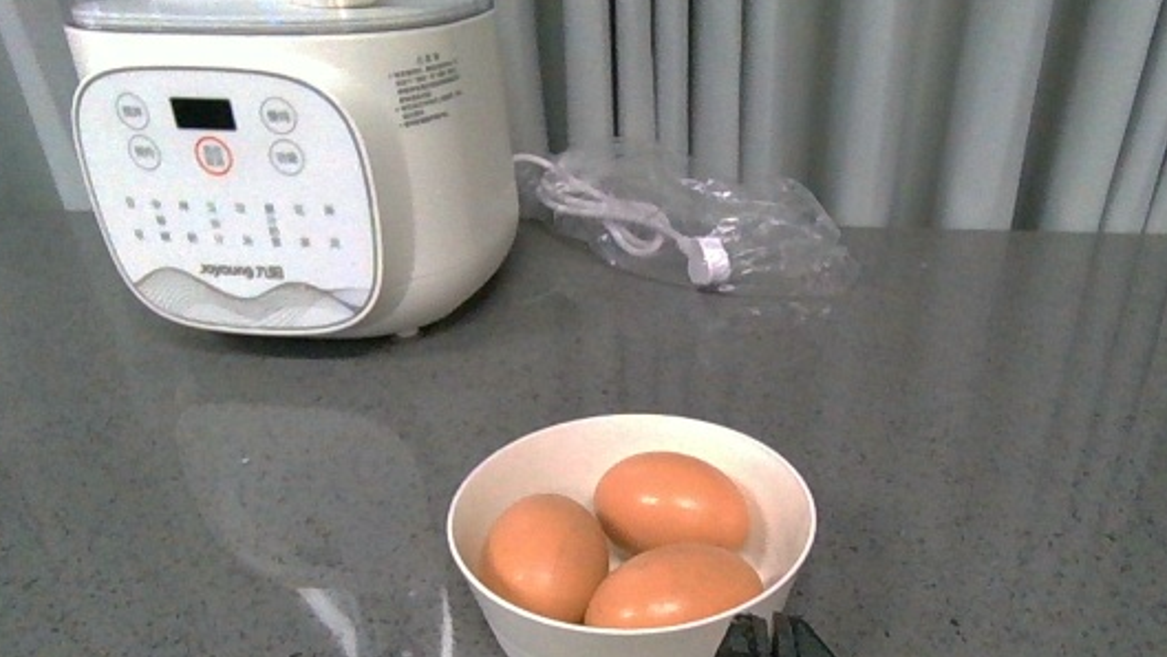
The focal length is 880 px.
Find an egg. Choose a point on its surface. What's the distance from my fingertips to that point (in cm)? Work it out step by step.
Where the fingertips would meet: at (743, 640), depth: about 10.0 cm
Egg: at (684, 580), depth: about 25.7 cm
Ahead = object depth - fingertip depth = 25.7 - 10.0 = 15.7 cm
Right of the fingertips: about -0.5 cm
Down from the fingertips: about 1.8 cm
Distance = sqrt(ahead^2 + right^2 + down^2) = sqrt(15.7^2 + (-0.5)^2 + 1.8^2) = 15.8 cm
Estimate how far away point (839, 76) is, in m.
0.65
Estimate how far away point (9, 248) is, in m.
0.65
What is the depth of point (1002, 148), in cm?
66.1
